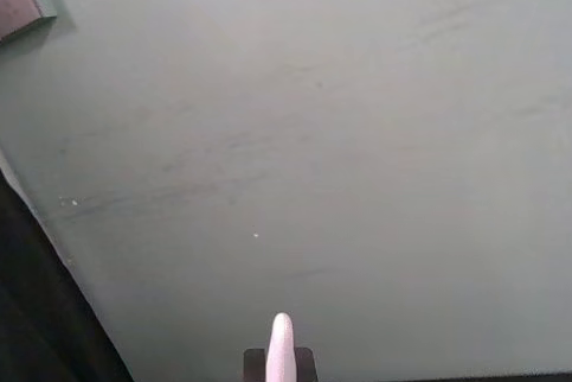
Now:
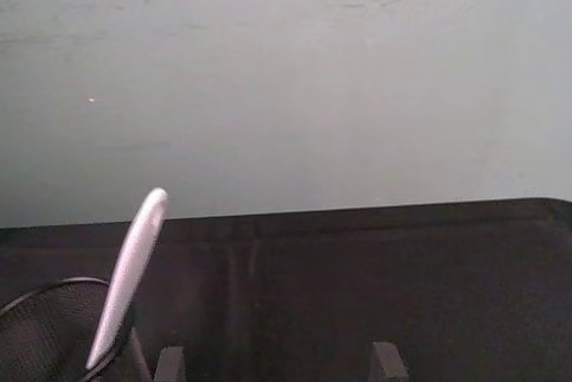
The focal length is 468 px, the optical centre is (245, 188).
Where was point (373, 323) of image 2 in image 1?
out of view
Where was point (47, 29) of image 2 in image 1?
[212, 177]
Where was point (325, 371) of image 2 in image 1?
out of view
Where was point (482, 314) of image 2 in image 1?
out of view
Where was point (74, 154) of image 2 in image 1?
[242, 287]
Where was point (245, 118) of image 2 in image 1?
[417, 237]
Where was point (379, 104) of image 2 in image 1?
out of view
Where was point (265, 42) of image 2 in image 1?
[430, 160]
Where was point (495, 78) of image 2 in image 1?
out of view
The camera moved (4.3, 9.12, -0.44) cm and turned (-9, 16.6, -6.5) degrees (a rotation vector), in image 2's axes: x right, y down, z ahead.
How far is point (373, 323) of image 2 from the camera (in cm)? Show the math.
Match in image 1: out of view, so can't triangulate
Depth by eye ≈ 35.8 cm
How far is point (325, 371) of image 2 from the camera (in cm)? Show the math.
Match in image 1: out of view, so can't triangulate
Depth by eye ≈ 32.8 cm
